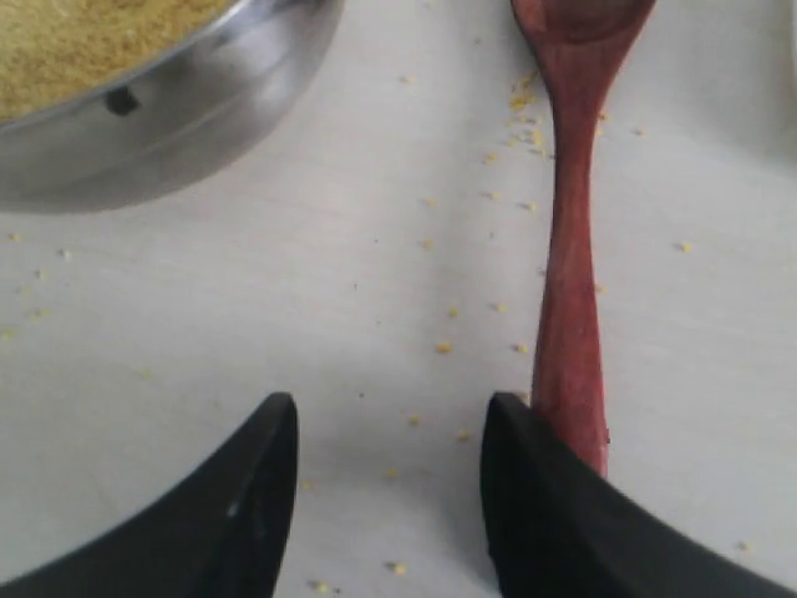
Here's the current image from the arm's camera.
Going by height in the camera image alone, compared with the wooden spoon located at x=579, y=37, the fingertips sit lower.
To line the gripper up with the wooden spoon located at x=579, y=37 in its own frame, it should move 2.0 inches to the right and 2.9 inches up.
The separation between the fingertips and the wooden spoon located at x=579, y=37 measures 4.5 inches.
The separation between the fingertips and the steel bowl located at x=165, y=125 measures 2.8 inches.
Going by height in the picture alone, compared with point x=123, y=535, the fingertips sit higher.
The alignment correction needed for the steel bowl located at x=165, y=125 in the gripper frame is 1.6 inches to the left and 2.3 inches up.
